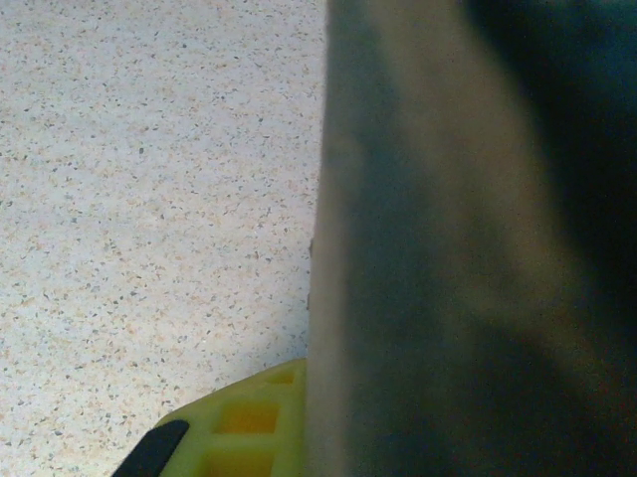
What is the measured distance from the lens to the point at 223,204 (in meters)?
0.290

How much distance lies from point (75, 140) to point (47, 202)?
5.2cm

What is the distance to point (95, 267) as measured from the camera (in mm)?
265

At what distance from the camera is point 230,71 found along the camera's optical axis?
32.7 cm

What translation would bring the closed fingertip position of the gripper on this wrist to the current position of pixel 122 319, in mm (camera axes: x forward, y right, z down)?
(164, -132, 20)

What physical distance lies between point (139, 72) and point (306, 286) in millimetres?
223

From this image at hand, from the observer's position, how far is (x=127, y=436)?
23.6cm

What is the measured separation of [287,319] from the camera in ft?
0.888

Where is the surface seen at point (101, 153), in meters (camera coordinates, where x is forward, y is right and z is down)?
(0.290, -0.164, -0.064)

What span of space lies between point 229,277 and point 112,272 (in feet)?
0.260

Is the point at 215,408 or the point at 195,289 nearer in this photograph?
the point at 215,408

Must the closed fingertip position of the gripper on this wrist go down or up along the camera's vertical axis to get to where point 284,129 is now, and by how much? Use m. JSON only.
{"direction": "up", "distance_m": 0.123}

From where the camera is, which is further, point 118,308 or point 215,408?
point 118,308

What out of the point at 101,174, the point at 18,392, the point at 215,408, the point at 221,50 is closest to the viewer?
the point at 215,408

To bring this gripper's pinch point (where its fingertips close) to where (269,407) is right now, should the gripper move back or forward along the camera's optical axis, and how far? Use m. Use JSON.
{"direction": "back", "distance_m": 0.022}

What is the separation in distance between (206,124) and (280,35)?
113 mm

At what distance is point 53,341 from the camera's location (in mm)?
247

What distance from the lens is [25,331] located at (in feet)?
0.811

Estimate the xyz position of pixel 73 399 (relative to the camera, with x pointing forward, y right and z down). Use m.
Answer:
(0.239, -0.153, 0.101)

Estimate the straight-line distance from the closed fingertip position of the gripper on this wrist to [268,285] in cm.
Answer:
18.6

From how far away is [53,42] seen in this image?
1.031ft

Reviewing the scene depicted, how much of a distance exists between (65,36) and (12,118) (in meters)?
0.084

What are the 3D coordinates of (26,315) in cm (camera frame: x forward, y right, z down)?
(25.0, -19.1, 5.1)

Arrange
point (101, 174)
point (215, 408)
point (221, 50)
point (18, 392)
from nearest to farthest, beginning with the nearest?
point (215, 408)
point (18, 392)
point (101, 174)
point (221, 50)

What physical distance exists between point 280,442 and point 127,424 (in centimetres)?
22.7

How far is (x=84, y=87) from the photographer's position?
1.002 feet

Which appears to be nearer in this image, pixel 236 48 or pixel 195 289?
pixel 195 289
